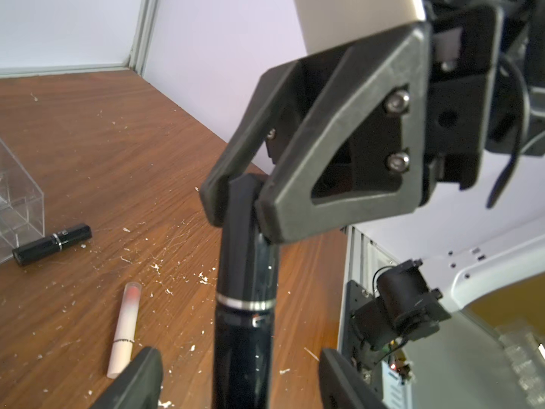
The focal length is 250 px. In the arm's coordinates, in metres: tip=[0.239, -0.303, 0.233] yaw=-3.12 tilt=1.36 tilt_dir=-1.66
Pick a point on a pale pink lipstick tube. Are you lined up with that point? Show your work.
Pale pink lipstick tube: pixel (123, 341)
Where the gripper would land if lowered straight down: (237, 353)
Gap right in the picture ≈ -0.032 m
Gap up in the picture ≈ 0.076 m
Picture right, in the arm's axes = (cos(yaw), sin(yaw)) = (cos(-3.12), sin(-3.12)) = (-1.000, -0.022)
Picture up, in the arm's axes = (-sin(yaw), cos(yaw)) = (0.022, -1.000)
Move = gap right * picture right + gap up * picture up = -0.032 * (-1.000, -0.022) + 0.076 * (0.022, -1.000) = (0.034, -0.075) m
New position = tip + move = (0.239, -0.303) + (0.034, -0.075) = (0.273, -0.378) m
Distance to move = sqrt(0.034^2 + (-0.075)^2) = 0.082 m
Lined up (within 0.02 m)? 0.082 >= 0.02, so no
